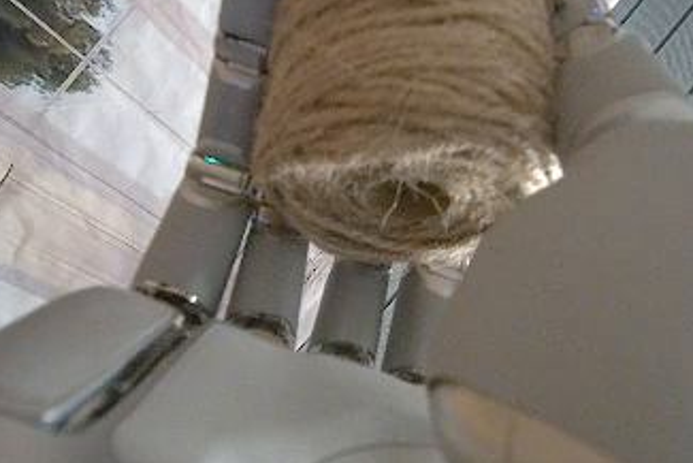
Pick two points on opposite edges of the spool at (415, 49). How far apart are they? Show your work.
Actual span ≈ 5.8 cm
Edges: (271, 42), (556, 56)
Span in pixels = √((556 - 271)² + (56 - 42)²) = 285 px
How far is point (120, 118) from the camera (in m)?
0.571
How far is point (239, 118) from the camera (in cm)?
10.5
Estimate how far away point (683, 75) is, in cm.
155.7
